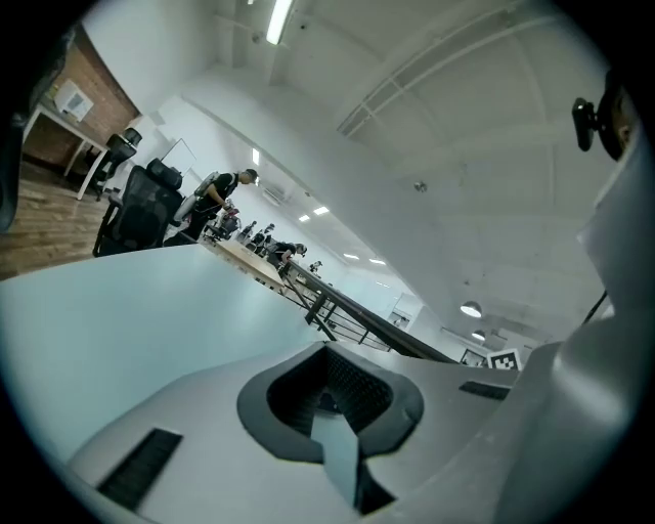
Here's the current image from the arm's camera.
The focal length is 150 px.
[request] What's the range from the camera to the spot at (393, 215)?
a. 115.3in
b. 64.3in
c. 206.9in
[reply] a.
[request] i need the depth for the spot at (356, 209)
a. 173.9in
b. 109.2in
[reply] b.
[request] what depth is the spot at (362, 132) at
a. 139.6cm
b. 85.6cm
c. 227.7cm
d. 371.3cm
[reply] c.
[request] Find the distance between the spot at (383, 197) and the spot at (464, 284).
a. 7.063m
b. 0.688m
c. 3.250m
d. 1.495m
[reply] c.
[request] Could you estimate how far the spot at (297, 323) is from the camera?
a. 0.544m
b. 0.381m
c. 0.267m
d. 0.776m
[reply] d.
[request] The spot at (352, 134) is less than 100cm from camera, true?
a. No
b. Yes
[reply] a.
